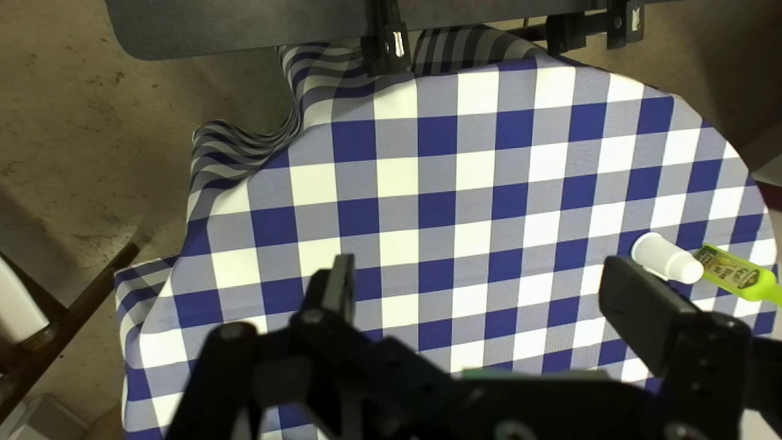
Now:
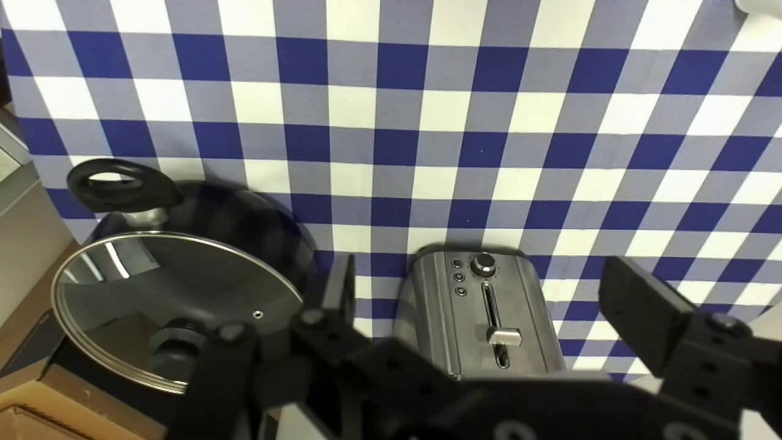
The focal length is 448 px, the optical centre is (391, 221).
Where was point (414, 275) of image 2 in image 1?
out of view
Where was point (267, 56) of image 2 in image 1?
hidden
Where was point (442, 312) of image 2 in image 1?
out of view
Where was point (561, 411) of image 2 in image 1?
on the gripper
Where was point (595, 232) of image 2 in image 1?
hidden
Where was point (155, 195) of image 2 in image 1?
out of view
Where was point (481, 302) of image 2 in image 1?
out of view
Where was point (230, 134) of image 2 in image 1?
hidden
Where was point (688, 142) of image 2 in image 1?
hidden
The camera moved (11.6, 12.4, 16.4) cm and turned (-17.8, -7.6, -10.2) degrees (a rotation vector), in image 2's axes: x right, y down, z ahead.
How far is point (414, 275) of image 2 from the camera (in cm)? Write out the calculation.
Same point in image 1: out of view, so can't triangulate
Estimated depth ≈ 50.7 cm
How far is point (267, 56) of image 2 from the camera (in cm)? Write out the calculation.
Same point in image 1: hidden, so can't triangulate
Estimated depth ≈ 39.7 cm
